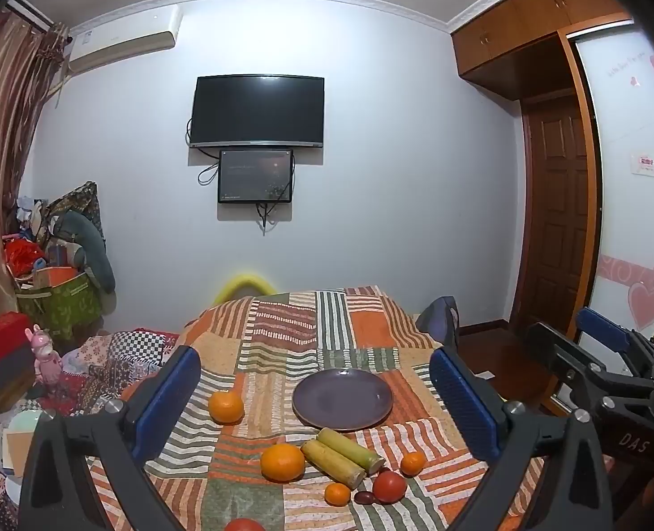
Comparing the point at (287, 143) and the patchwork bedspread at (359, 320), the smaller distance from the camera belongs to the patchwork bedspread at (359, 320).
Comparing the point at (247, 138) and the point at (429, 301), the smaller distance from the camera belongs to the point at (247, 138).
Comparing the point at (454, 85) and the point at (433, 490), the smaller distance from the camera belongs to the point at (433, 490).
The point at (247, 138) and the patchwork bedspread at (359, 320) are 1.09 metres apart.
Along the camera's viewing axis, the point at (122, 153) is 1.19 metres out.
